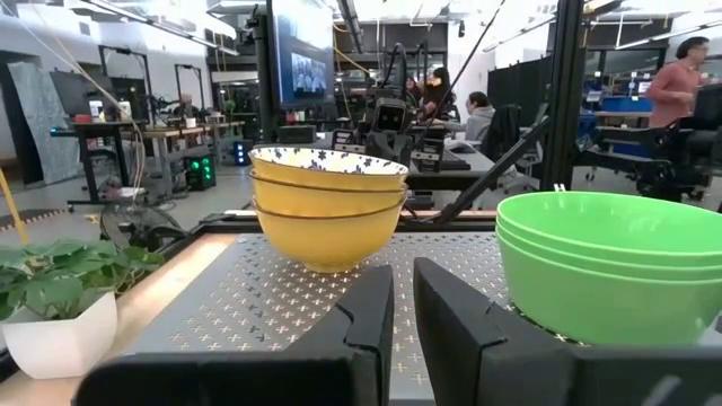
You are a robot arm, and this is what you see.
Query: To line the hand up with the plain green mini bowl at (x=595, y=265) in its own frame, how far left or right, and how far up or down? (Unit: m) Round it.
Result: right: 0.10 m, down: 0.03 m
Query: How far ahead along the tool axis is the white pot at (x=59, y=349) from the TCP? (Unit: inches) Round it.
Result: 7 in
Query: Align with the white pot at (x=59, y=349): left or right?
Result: left
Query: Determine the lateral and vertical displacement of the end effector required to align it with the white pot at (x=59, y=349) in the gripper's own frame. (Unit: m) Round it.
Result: left: 0.30 m, down: 0.19 m
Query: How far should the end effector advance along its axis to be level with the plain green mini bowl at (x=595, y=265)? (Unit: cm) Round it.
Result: 5 cm
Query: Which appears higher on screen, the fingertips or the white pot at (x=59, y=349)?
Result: the fingertips
